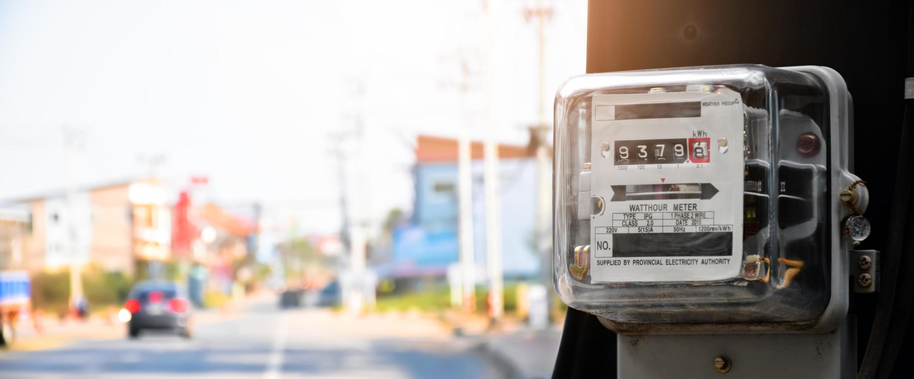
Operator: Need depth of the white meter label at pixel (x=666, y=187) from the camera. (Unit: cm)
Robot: 82.4 cm
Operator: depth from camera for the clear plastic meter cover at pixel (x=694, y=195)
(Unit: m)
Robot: 0.818 m
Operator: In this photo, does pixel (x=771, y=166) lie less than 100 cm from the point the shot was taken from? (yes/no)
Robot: yes
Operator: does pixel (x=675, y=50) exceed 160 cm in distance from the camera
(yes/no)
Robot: no
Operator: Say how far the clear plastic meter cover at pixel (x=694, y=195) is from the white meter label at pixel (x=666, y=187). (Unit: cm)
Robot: 1.6 cm
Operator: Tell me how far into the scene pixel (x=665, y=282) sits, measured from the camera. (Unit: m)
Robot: 0.818 m
